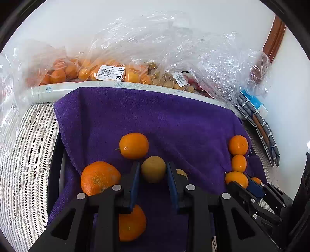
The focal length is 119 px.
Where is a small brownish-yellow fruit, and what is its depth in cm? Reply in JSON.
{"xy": [153, 169], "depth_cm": 11.1}
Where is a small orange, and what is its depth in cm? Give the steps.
Position in the image: (133, 145)
Edges: (119, 146), (149, 146)
Size in the image = 149 - 119 = 30 px
Physical size ≈ 3.3 cm
Distance from the camera = focal length · physical size / size in the image = 119 · 3.3 / 30 = 13.1 cm
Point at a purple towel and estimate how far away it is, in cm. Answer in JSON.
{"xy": [155, 116], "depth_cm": 18.8}
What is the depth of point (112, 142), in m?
0.144
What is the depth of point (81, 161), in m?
0.109
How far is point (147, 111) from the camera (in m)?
0.185
